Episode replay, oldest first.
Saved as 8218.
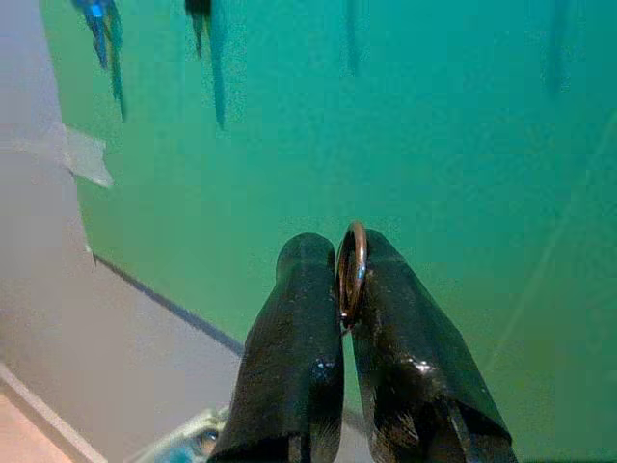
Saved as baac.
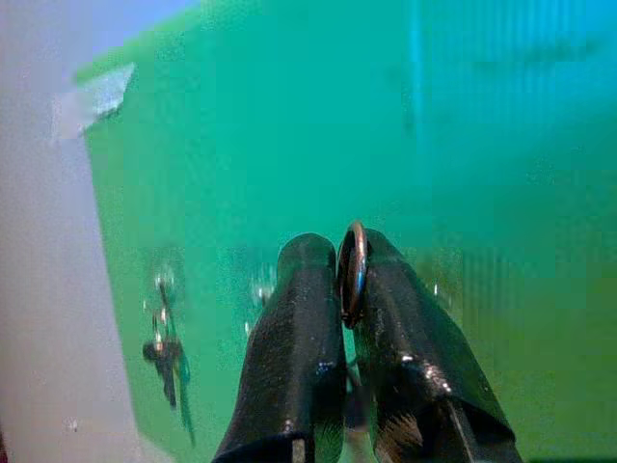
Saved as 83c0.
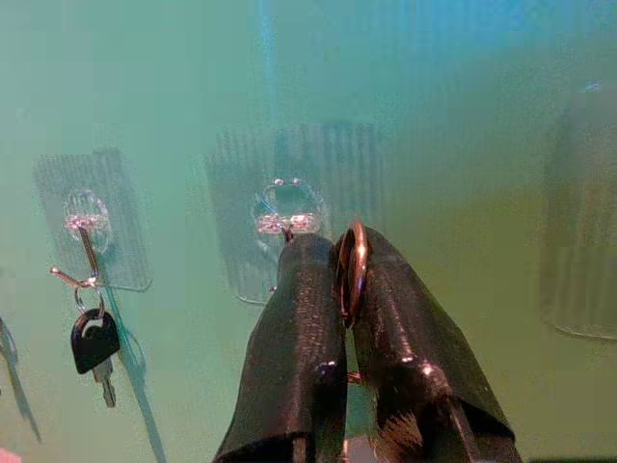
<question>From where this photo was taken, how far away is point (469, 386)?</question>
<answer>6.0 centimeters</answer>
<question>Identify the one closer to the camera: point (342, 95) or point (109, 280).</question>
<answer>point (342, 95)</answer>
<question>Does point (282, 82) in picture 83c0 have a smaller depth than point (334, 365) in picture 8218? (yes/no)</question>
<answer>no</answer>
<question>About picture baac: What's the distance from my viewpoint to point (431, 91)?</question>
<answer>12.7 centimeters</answer>
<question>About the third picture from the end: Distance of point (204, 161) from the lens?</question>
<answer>26.9 centimeters</answer>
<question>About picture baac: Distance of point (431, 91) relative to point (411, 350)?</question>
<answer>9.5 centimeters</answer>
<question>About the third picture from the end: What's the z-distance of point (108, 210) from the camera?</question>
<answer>36.9 centimeters</answer>
